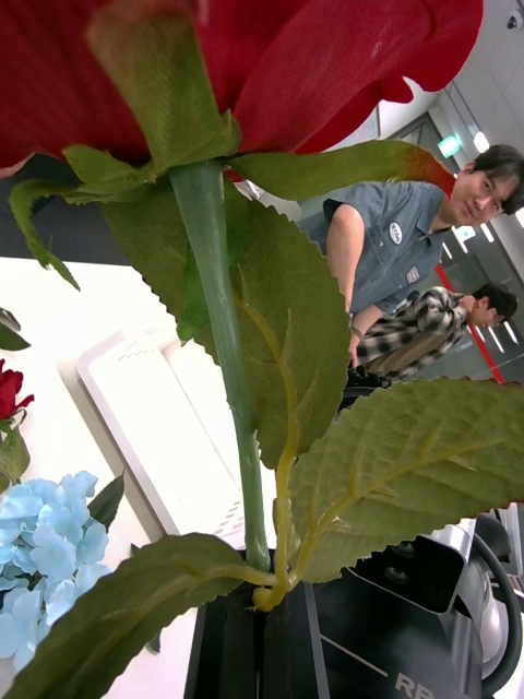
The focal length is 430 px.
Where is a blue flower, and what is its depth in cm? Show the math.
Location: (51, 554)
Edges: (39, 570), (65, 539)
Size in pixels = sqrt((65 - 39)**2 + (570 - 539)**2) = 40 px
Actual size ~ 3.4 cm
Depth = focal length * actual size / size in pixels = 430 * 3.4 / 40 = 36.5 cm
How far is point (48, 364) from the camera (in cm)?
59.7
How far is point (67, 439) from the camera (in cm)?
56.1
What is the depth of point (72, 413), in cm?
59.1
